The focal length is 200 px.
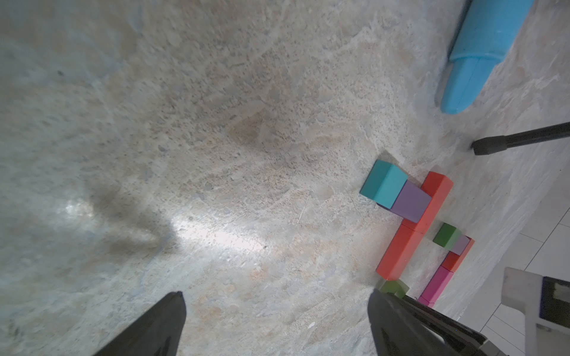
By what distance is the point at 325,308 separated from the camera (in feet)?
0.673

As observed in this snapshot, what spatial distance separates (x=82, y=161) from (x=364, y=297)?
0.278 metres

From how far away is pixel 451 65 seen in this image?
0.164 metres

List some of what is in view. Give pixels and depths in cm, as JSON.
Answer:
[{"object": "teal block", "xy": [384, 183], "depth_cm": 15.4}]

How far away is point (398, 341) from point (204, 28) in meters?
0.133

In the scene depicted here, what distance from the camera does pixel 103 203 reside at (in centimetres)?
8.6

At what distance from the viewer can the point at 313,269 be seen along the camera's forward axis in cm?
17.2

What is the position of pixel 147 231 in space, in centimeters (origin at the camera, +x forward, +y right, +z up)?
(9.9, -6.4, -2.1)

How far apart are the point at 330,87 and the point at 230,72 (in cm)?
6.0

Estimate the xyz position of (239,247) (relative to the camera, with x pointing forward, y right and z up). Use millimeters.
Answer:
(128, -25, -37)

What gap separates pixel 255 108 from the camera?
0.102m

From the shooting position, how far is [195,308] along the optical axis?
5.04 inches

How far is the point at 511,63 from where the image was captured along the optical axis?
0.209 metres

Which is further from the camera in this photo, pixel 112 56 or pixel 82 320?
pixel 82 320

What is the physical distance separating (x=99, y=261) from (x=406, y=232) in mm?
251

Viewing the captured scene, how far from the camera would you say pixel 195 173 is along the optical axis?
0.100 metres

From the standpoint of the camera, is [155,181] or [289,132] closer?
[155,181]

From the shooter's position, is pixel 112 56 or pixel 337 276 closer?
pixel 112 56
